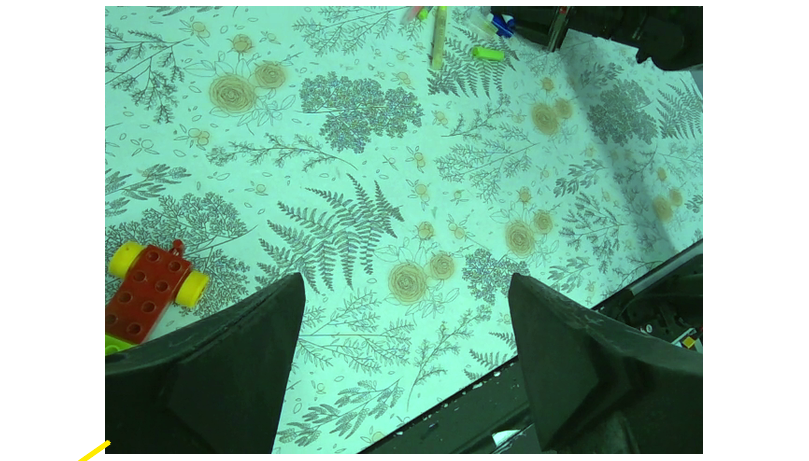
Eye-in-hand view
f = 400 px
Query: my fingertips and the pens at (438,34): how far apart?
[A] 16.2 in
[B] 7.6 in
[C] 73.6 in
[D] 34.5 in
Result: A
